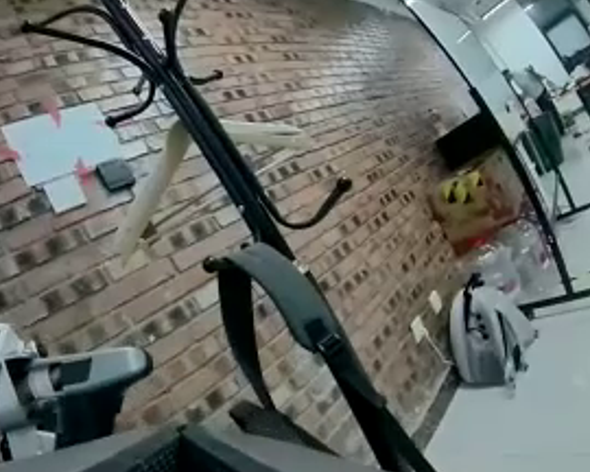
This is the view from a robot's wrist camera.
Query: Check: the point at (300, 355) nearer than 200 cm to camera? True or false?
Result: true
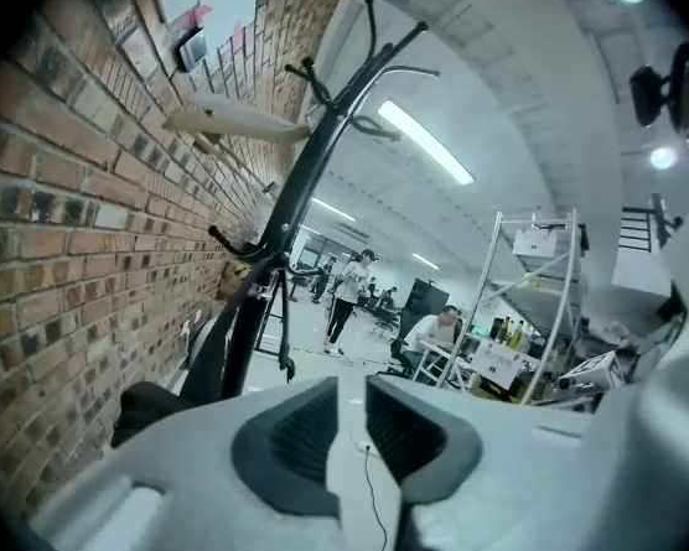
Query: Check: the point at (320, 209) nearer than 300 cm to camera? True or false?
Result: false
